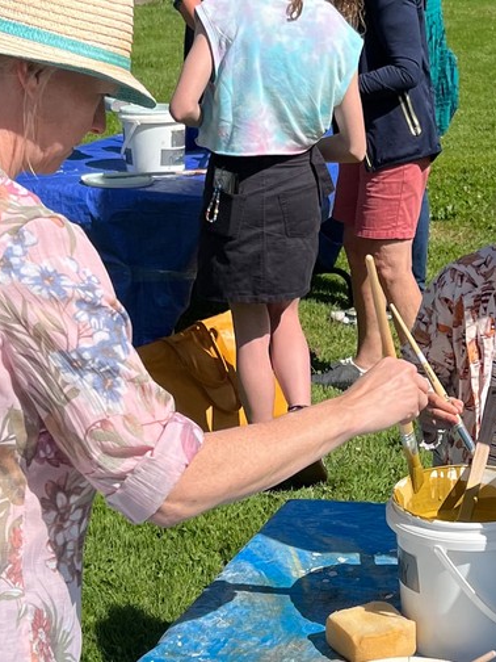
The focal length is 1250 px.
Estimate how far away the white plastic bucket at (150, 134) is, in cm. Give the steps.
Opposite edges: (158, 103), (158, 174)
Actual size ~ 29.2 cm
Size in the image = 174 - 103 = 71 px
Distance from the camera = focal length * actual size / size in the image = 1250 * 29.2 / 71 = 514.1 cm
